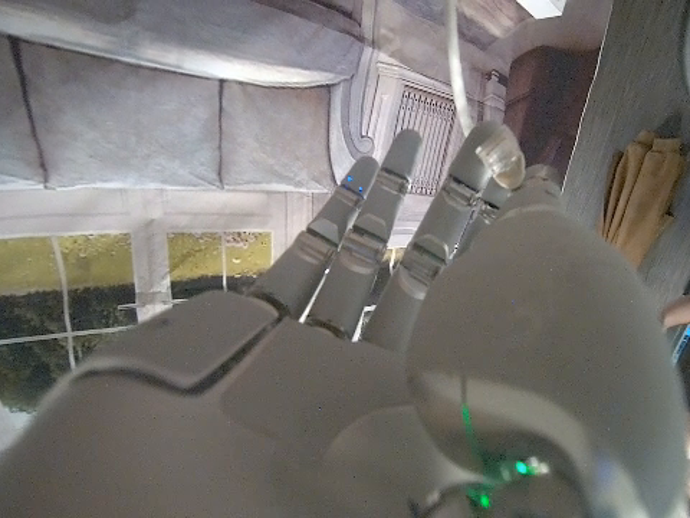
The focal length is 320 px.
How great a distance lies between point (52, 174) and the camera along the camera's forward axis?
1.452 feet

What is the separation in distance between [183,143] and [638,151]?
184.2cm

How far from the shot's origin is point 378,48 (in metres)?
0.542

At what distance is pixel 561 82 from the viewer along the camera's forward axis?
82.4cm

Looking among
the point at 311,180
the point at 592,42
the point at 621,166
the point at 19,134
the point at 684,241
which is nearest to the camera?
the point at 19,134

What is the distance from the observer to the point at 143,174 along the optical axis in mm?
492

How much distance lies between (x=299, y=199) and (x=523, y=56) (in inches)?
26.63

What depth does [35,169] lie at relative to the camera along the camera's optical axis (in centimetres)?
43.1

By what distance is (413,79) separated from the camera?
589 mm

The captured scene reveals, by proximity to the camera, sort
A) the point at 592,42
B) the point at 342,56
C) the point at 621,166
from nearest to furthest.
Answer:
the point at 342,56
the point at 592,42
the point at 621,166

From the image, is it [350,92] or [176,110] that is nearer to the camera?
[176,110]

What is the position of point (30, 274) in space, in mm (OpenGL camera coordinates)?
(-396, -19, -483)

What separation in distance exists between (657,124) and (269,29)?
1.826 m

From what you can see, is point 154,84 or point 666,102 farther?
point 666,102

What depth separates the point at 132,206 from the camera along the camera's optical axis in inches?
19.92

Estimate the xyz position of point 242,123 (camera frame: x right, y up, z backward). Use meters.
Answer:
(-0.148, 0.187, -0.516)

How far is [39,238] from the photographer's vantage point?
0.475 metres

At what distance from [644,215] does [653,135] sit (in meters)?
0.352

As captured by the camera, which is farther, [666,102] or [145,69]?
[666,102]

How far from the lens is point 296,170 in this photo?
581 mm

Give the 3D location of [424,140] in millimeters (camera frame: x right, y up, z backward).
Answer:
(168, 226, -649)

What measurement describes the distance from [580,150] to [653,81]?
0.394 metres

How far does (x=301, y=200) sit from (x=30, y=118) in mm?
322
